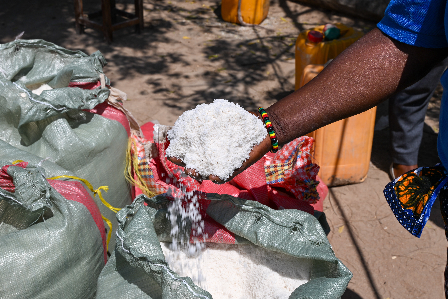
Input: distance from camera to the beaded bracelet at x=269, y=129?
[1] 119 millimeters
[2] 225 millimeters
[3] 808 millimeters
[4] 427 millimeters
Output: [3]
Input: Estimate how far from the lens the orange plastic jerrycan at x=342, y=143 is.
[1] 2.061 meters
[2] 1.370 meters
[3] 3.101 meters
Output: [2]
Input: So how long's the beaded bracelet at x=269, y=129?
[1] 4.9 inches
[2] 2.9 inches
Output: [2]
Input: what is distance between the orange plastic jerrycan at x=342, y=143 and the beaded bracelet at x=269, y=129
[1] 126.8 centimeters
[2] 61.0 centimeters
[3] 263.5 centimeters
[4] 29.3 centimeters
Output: [2]
